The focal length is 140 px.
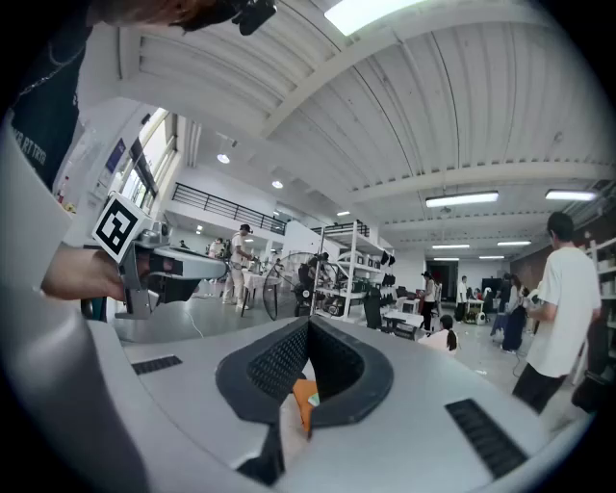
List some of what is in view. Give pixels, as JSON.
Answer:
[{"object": "orange cushion", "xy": [304, 396]}]

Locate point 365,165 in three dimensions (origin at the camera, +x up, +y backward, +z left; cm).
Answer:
(127.3, -207.8, -89.0)

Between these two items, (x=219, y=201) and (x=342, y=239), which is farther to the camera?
(x=219, y=201)

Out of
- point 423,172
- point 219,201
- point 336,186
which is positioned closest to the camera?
point 423,172

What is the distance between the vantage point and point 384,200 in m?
2.99

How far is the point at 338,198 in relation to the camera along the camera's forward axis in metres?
2.76

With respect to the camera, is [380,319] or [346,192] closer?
[380,319]

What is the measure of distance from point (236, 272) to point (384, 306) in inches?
125.16

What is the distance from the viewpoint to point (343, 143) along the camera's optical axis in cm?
175.5

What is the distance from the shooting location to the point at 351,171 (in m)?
2.31

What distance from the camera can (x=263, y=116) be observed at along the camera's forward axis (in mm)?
1436

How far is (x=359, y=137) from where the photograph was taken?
1582 millimetres

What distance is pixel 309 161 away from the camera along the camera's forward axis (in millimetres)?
2105

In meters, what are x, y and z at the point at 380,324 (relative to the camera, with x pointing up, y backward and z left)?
(-1.264, -2.005, -1.125)

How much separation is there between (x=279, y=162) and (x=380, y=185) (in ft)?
5.96

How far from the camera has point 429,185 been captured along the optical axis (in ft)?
5.94

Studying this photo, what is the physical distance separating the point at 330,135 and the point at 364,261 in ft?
6.69

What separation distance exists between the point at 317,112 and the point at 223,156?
611.7 cm
